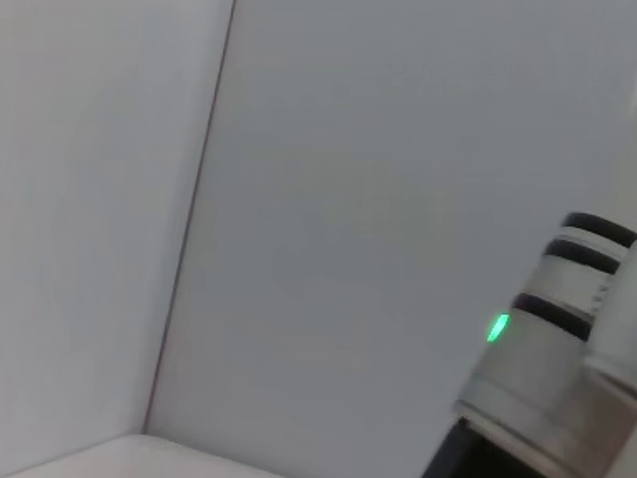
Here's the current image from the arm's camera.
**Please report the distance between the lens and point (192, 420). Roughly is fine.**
Point (192, 420) sits about 101 centimeters away.

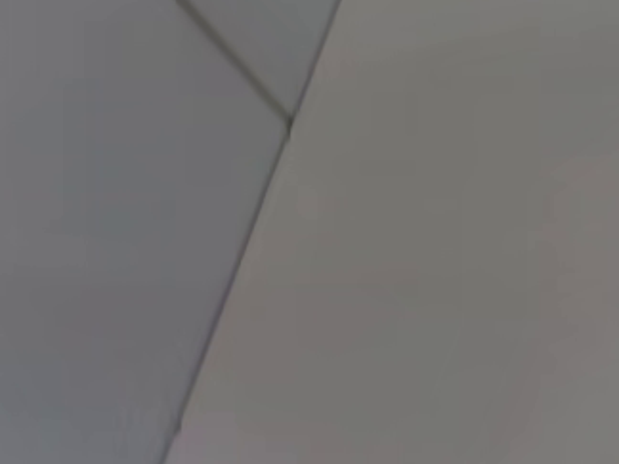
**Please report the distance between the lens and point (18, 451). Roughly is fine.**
Point (18, 451) sits about 38 centimeters away.

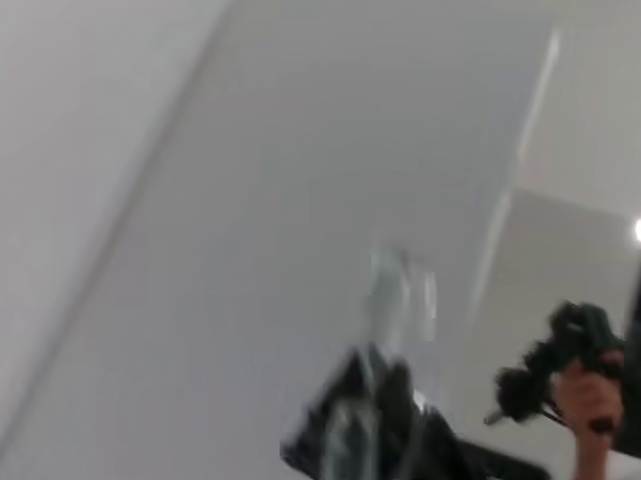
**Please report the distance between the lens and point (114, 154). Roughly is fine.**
Point (114, 154) sits about 89 centimeters away.

